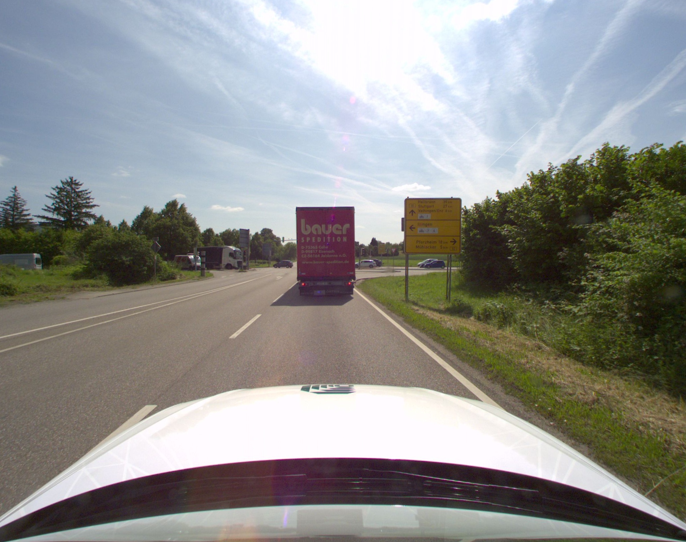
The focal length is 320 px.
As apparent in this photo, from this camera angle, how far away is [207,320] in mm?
8490

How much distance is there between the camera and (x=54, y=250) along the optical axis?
136ft

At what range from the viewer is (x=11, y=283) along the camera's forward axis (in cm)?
1524

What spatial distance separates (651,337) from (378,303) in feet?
24.4

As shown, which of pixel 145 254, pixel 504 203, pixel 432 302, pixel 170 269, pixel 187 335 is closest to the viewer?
pixel 187 335

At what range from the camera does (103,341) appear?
239 inches

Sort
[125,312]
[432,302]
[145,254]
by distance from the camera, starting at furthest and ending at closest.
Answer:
[145,254]
[432,302]
[125,312]

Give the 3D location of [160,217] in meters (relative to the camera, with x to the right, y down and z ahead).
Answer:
(-24.99, -7.14, 42.26)

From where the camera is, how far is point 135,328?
7.29 meters

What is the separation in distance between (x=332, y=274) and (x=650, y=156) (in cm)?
1080

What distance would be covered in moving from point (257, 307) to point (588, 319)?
868 cm

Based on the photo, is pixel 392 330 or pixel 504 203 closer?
pixel 392 330

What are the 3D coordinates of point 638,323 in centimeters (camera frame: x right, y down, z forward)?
(510, 89, 601)

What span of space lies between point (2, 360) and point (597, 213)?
1376cm

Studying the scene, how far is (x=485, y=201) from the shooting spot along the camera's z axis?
16259mm

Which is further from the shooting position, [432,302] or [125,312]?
[432,302]

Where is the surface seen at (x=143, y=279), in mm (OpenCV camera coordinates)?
(-16914, 652, 26261)

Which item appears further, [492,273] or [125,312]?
[492,273]

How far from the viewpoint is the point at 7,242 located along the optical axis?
3983 centimetres

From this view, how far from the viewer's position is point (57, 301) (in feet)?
40.4

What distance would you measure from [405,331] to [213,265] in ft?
170

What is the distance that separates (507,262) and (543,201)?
191 inches

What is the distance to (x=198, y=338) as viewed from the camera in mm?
6429
